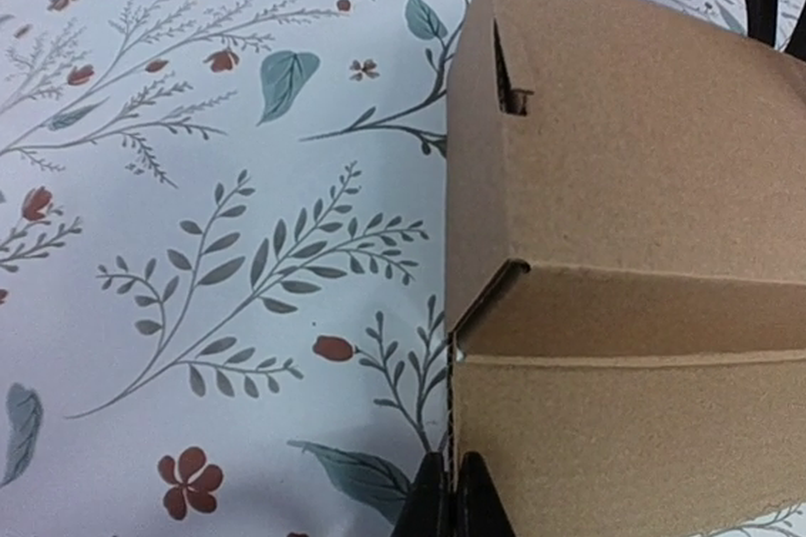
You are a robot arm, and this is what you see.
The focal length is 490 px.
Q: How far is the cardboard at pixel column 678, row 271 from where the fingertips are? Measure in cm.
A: 6.1 centimetres
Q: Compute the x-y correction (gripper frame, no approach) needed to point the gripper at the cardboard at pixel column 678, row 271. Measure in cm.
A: right by 4.0 centimetres, up by 4.6 centimetres
